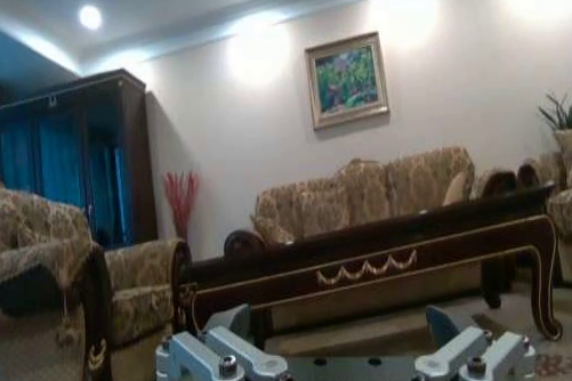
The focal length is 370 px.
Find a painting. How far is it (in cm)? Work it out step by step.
Pixel: (345, 69)
Edge pixels: (310, 85), (383, 76)
Size in the image = √((383 - 310)² + (85 - 76)²) = 74 px
Real size ≈ 74.9 cm
Distance from the camera = focal length × real size / size in the image = 370 × 74.9 / 74 = 374.5 cm
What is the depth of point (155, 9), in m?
3.78
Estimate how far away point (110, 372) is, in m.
1.71
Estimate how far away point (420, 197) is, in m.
3.34
